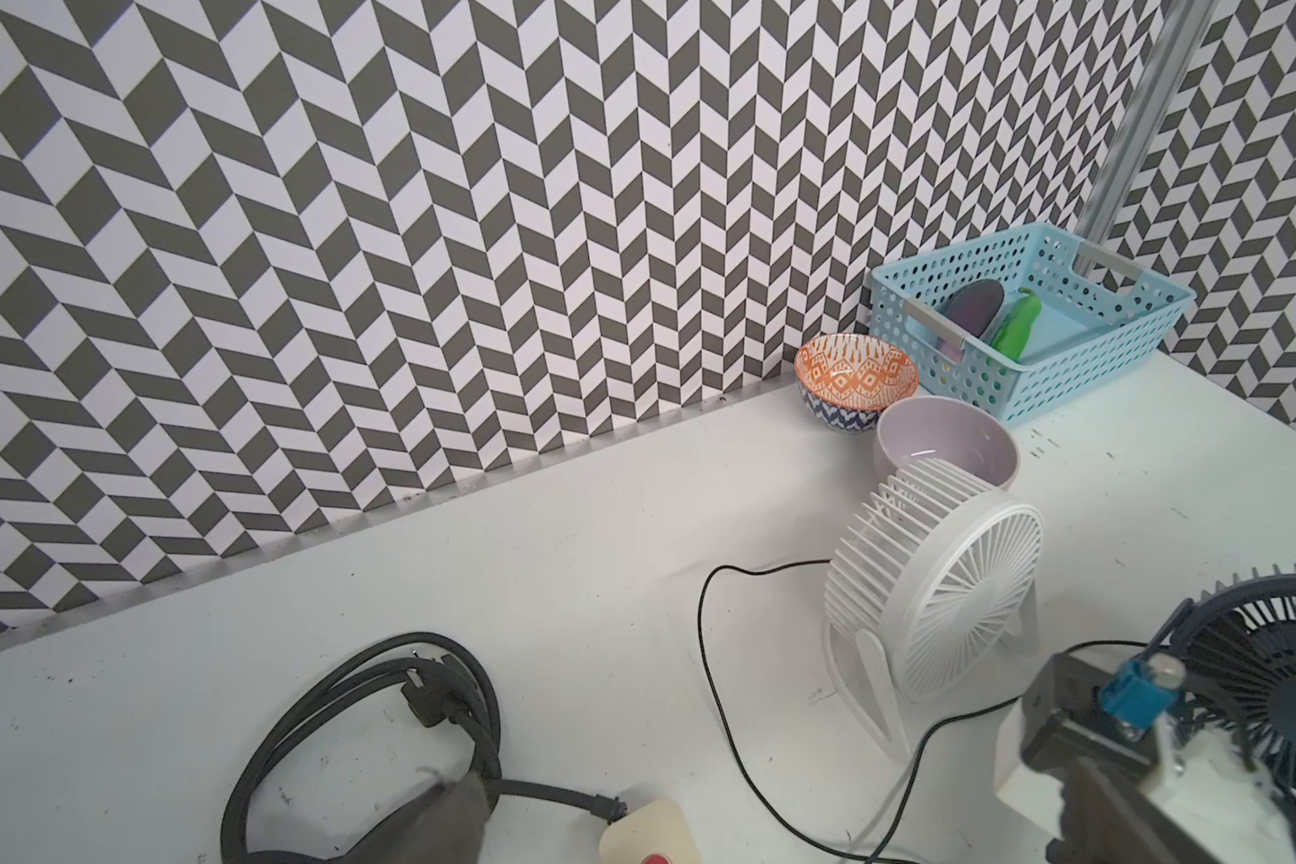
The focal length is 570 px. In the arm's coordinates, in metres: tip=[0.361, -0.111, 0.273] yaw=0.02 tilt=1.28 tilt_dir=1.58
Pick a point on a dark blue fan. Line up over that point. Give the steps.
Dark blue fan: at (1282, 674)
Where the gripper would land: below the image
Error right in the image ≈ 0.313 m
Error up in the image ≈ 0.115 m
Image right, in the arm's axes = (cos(yaw), sin(yaw)) = (cos(0.02), sin(0.02)) = (1.000, 0.020)
Image up, in the arm's axes = (-sin(yaw), cos(yaw)) = (-0.020, 1.000)
Move = error right × image right + error up × image up = 0.313 × (1.000, 0.020) + 0.115 × (-0.020, 1.000) = (0.311, 0.121) m
New position = tip + move = (0.361, -0.111) + (0.311, 0.121) = (0.672, 0.010) m
Distance to move = √(0.311² + 0.121²) = 0.334 m
Lined up to begin with (within 0.02 m)? 0.334 ≥ 0.02, so no
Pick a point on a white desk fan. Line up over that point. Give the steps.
White desk fan: at (939, 599)
Where the gripper would land: below the image
Error right in the image ≈ 0.127 m
Error up in the image ≈ 0.138 m
Image right, in the arm's axes = (cos(yaw), sin(yaw)) = (cos(0.02), sin(0.02)) = (1.000, 0.020)
Image up, in the arm's axes = (-sin(yaw), cos(yaw)) = (-0.020, 1.000)
Move = error right × image right + error up × image up = 0.127 × (1.000, 0.020) + 0.138 × (-0.020, 1.000) = (0.124, 0.141) m
New position = tip + move = (0.361, -0.111) + (0.124, 0.141) = (0.485, 0.030) m
Distance to move = √(0.124² + 0.141²) = 0.188 m
Lined up to begin with (within 0.02 m)? 0.188 ≥ 0.02, so no
